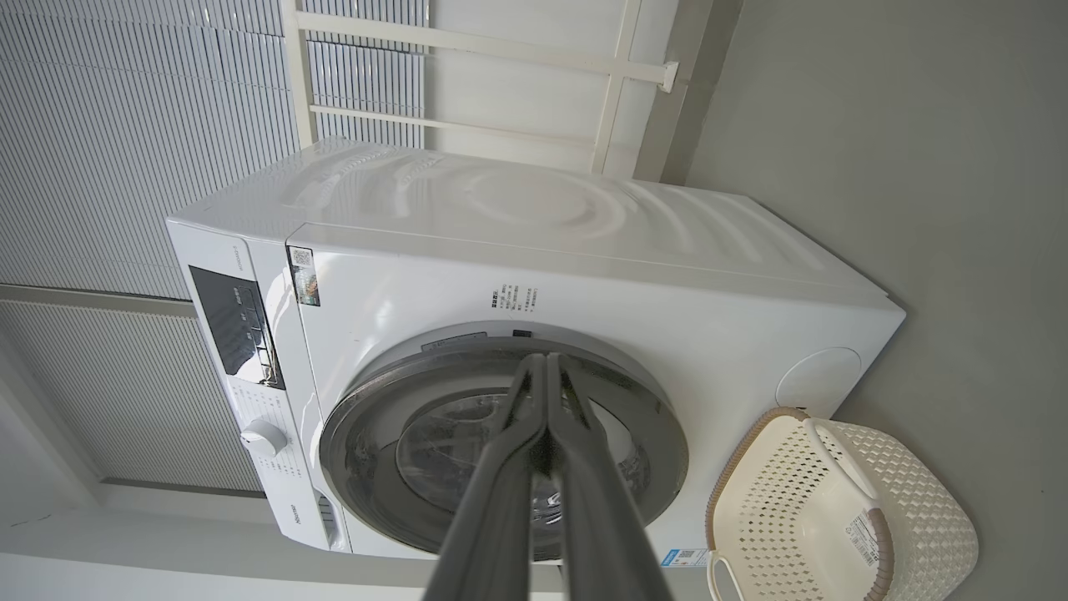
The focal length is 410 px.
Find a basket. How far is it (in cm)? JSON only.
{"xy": [801, 517], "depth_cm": 61.8}
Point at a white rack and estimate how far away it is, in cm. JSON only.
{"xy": [501, 50], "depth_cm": 110.7}
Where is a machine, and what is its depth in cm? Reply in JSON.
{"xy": [585, 275], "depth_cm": 43.0}
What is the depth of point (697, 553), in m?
0.77
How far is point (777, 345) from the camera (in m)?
0.48
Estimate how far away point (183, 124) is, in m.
1.29
